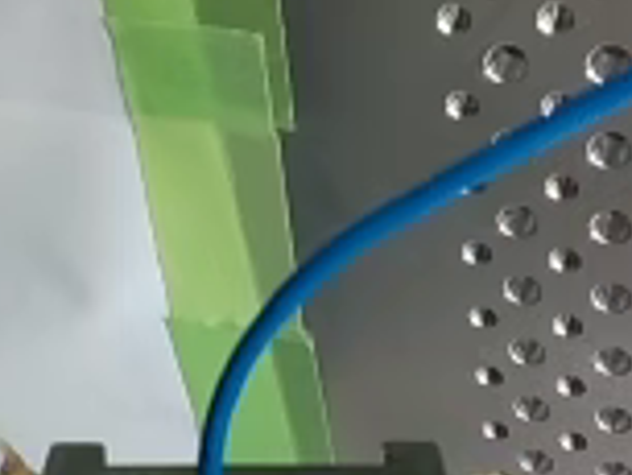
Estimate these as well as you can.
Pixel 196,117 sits 29.7 centimeters from the camera.
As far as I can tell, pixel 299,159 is 29.5 centimeters from the camera.
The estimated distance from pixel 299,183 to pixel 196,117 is 2.9 centimeters.
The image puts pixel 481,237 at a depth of 29.2 centimeters.
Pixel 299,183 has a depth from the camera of 30.0 centimeters.
